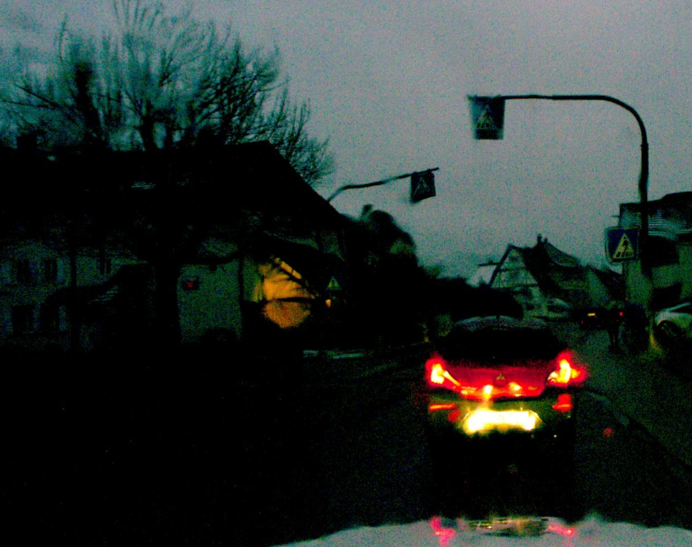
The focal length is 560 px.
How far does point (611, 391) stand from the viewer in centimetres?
903

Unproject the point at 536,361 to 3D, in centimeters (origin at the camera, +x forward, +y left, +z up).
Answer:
(532, -191, -87)

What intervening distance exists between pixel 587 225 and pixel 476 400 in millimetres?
7795

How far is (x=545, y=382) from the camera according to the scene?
5273mm

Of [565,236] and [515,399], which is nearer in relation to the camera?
[515,399]

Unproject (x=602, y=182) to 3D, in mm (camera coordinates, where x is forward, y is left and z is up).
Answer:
(11325, -5560, 2019)

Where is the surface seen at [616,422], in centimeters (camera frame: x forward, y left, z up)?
(660, -351, -192)

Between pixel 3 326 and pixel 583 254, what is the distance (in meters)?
28.7

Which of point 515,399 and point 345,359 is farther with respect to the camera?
point 345,359

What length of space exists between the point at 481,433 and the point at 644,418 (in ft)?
9.30

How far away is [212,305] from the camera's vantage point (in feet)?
88.1

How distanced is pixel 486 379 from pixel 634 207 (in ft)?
121

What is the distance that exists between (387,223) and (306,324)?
111ft

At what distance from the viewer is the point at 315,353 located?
21.7 metres

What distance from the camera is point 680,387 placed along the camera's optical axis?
8.56 meters

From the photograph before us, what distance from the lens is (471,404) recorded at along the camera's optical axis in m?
5.39

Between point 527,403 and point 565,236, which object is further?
point 565,236

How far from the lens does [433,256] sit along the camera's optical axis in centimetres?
3116

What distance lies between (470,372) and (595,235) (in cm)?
754

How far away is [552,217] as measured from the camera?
11.6 m

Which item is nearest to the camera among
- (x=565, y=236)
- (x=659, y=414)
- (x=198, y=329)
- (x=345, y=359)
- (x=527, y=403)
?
(x=527, y=403)

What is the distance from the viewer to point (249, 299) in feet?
87.7

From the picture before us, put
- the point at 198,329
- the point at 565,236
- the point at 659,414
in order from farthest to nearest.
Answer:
the point at 198,329
the point at 565,236
the point at 659,414
